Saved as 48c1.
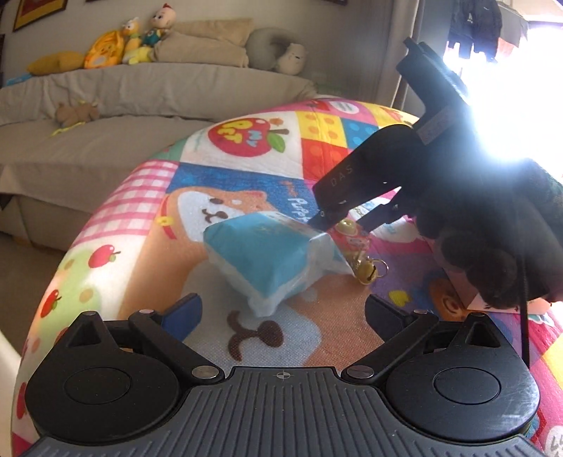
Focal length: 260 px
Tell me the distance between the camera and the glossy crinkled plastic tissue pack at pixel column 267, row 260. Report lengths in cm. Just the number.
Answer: 15.9
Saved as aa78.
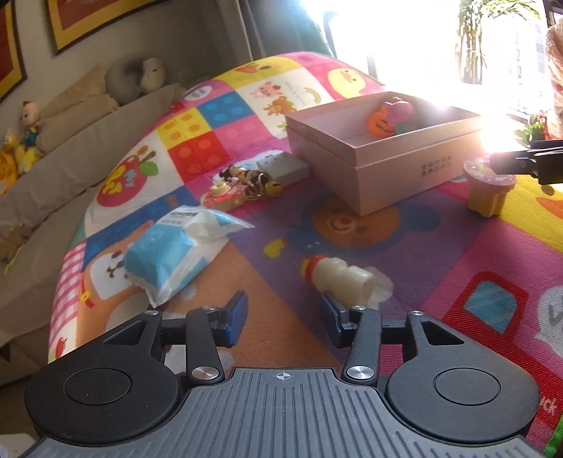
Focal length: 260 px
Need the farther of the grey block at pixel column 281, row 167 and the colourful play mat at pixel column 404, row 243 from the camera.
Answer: grey block
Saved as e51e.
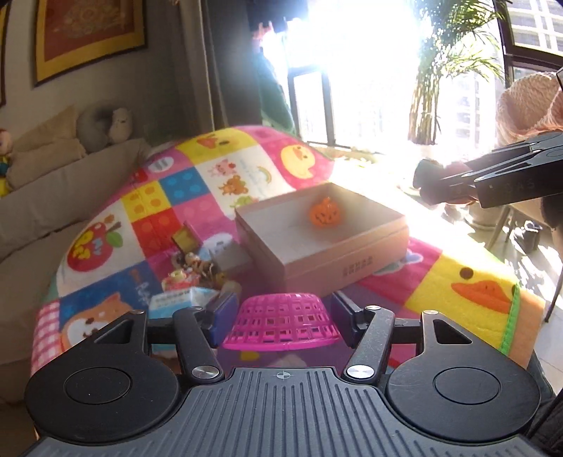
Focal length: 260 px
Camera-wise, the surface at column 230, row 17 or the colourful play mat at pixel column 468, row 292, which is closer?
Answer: colourful play mat at pixel column 468, row 292
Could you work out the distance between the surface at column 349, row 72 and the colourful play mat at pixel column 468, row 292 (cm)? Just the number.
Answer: 269.6
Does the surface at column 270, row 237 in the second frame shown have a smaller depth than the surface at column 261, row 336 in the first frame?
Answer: no
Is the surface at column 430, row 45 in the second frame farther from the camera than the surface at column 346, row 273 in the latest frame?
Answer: yes
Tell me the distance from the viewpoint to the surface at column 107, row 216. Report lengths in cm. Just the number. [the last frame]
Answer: 48.6
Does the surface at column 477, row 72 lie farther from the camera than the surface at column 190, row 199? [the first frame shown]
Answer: yes
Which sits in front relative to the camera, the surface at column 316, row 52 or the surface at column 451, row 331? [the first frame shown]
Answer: surface at column 451, row 331
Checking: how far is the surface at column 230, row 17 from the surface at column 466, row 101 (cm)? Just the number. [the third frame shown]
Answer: 160.4
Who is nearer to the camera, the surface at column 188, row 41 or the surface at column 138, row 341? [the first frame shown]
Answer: surface at column 138, row 341
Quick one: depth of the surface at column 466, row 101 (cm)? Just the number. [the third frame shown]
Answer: 134.6
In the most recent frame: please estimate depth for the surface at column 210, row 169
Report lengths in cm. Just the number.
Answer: 62.8
